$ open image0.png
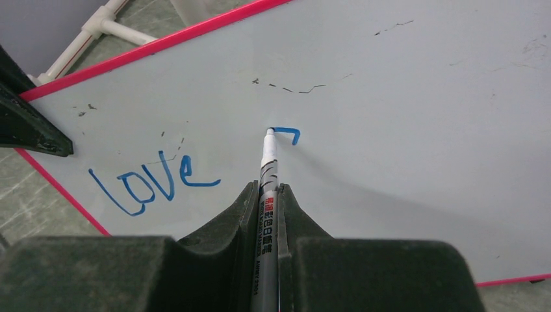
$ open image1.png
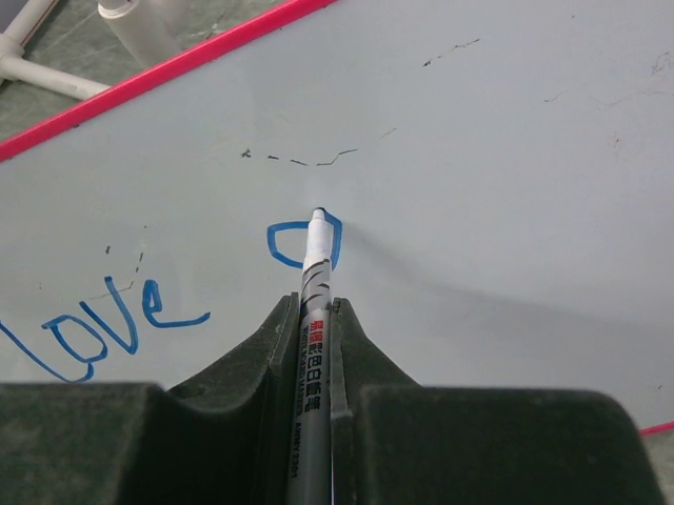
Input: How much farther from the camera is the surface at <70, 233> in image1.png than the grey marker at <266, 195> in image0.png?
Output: 2.2 inches
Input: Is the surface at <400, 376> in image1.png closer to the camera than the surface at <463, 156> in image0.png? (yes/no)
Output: yes
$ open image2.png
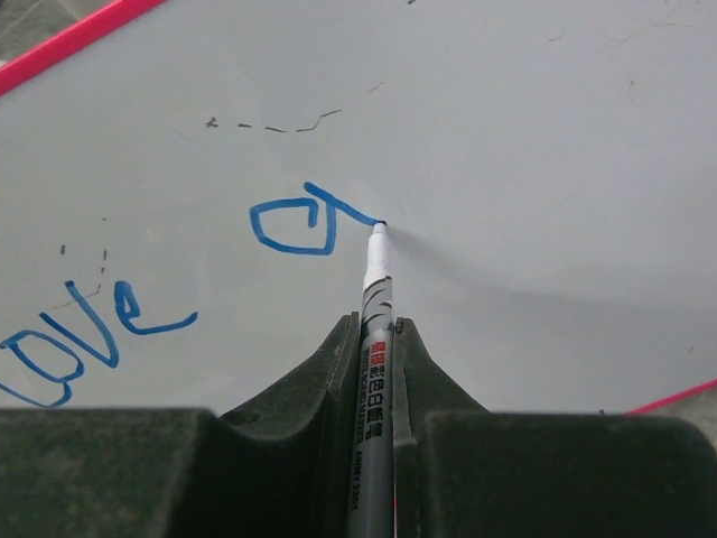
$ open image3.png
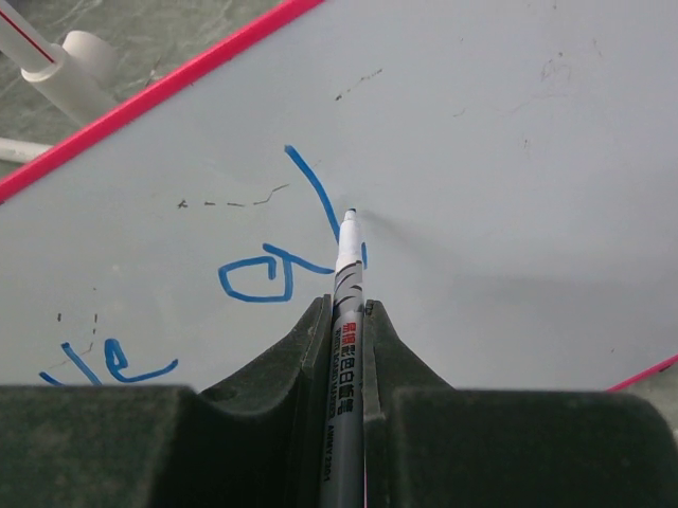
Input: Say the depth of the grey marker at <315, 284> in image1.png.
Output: around 5.7 inches
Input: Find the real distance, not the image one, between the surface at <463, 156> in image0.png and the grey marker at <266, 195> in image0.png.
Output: around 5.6 inches
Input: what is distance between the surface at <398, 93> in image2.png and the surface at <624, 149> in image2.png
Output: around 3.5 inches
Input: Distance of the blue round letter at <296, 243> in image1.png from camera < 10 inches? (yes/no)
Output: yes
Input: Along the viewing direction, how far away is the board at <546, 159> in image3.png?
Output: around 7.6 inches
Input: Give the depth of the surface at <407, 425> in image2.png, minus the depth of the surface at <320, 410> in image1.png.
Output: -1.0 inches
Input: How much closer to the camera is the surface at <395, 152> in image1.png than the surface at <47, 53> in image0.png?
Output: 16.4 inches
